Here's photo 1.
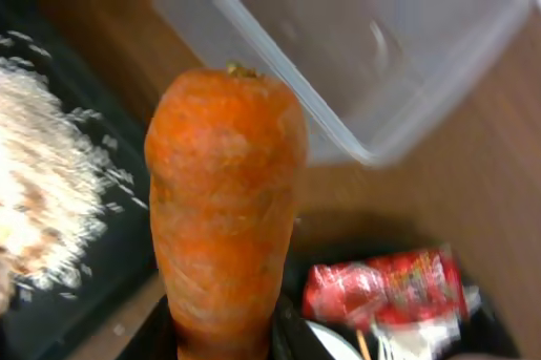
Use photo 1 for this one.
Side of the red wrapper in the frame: right.
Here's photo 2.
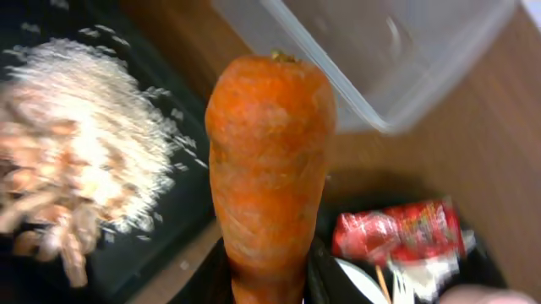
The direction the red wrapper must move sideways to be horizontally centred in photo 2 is left.
